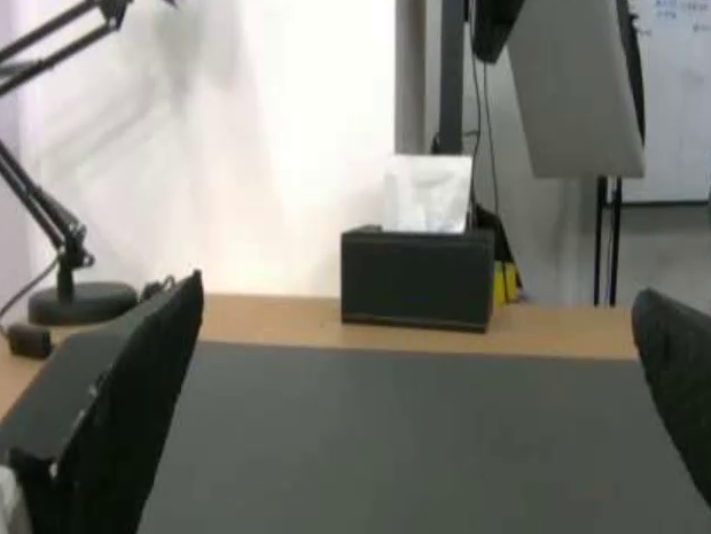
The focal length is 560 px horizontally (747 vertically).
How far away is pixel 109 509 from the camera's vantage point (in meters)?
0.093

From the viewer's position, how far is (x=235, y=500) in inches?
14.22

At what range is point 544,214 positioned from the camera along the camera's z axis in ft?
10.117

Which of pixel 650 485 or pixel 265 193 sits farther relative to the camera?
pixel 265 193

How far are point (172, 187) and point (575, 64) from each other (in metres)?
1.434

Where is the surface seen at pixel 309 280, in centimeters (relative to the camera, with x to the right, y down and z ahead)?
(-7.8, 1.8, 95.0)

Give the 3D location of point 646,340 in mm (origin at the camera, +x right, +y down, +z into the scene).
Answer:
(64, 12, 120)

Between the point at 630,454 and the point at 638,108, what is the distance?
5.590 feet

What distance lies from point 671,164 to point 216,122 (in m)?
2.543

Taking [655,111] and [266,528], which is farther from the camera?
[655,111]

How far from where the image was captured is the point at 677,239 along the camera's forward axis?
2.897m

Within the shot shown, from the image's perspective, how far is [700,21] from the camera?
103.33 inches

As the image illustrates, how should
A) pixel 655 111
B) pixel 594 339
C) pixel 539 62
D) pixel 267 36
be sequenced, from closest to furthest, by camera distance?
1. pixel 594 339
2. pixel 267 36
3. pixel 539 62
4. pixel 655 111

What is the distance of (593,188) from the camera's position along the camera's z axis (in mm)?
2991

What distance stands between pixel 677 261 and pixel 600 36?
158.3 cm

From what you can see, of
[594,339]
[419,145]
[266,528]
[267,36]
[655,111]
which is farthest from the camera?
[655,111]

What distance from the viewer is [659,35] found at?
2679 mm

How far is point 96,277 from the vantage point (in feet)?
3.367

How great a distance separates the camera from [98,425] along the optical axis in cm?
9.0

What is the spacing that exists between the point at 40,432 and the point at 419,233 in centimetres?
68.8

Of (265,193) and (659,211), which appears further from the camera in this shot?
(659,211)

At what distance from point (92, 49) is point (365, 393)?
755mm

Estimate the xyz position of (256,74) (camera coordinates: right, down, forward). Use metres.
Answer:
(-0.163, -0.237, 0.940)
